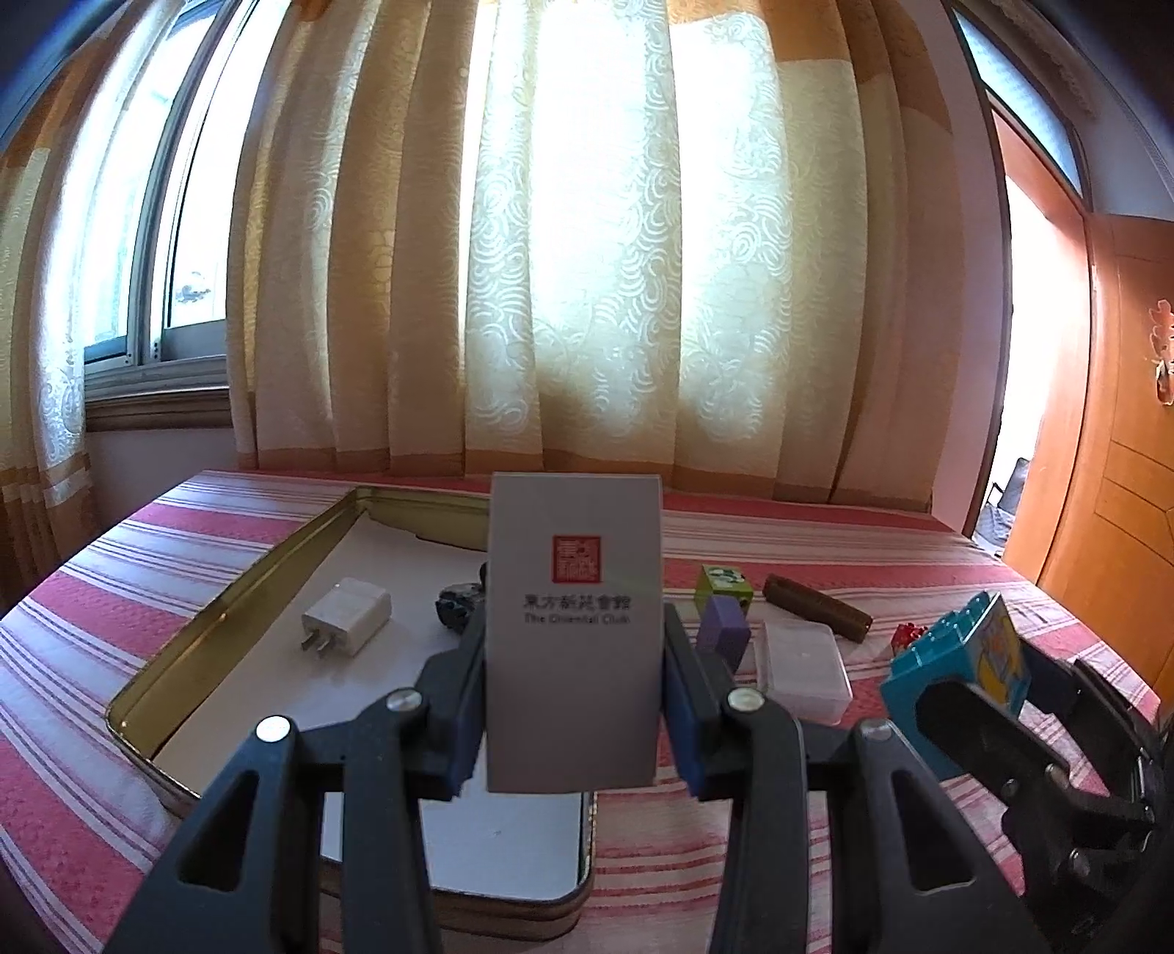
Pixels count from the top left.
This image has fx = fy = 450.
Should someone behind the camera, looking the same way, grab the gold tray at column 221, row 624 with their right or left hand if they want to reach across their body?
A: right
B: left
Answer: A
Taking x to grow rightward, would the offset dx = x_centre - x_object for the gold tray at column 221, row 624 be negative or positive?
A: negative
B: positive
Answer: B
